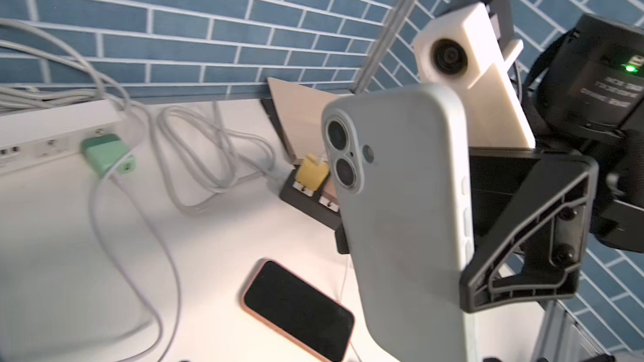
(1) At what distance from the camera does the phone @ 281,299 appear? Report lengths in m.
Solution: The depth is 0.381 m.
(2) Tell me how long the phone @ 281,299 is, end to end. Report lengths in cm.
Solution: I'd guess 14.7 cm.
